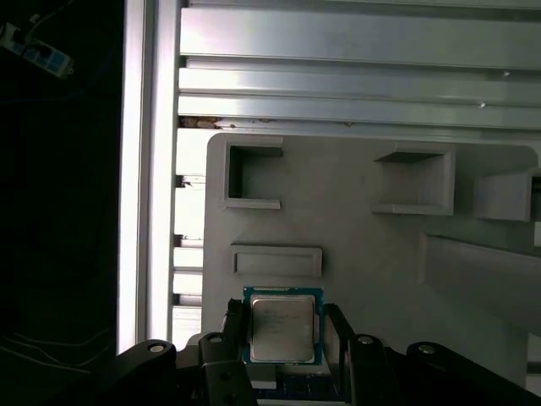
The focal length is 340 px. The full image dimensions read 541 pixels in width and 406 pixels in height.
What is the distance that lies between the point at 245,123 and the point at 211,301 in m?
0.121

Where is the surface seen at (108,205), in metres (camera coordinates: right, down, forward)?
(-0.509, -0.014, 1.058)

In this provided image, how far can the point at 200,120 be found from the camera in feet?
0.745

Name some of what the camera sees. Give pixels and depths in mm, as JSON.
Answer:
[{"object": "shallow rectangular pocket", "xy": [277, 260], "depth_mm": 209}, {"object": "cpu", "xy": [284, 328], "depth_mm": 155}, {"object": "grey tray", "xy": [381, 278], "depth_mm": 219}]

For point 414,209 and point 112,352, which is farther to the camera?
point 112,352

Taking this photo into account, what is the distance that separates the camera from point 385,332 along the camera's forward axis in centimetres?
22.0

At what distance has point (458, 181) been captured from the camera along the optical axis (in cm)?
21.7

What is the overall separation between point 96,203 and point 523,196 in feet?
3.651

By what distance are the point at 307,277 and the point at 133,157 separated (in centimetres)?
13.9

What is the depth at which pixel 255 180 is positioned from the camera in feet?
0.712

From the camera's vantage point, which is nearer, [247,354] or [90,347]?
[247,354]

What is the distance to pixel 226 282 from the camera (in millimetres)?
217

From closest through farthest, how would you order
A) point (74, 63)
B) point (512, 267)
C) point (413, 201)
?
point (512, 267) → point (413, 201) → point (74, 63)

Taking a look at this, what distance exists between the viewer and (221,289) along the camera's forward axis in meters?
0.217

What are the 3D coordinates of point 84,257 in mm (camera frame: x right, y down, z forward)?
(-587, 154, 1062)

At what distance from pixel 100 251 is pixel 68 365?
389 mm

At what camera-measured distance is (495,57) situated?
22.2cm

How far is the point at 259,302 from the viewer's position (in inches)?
6.10
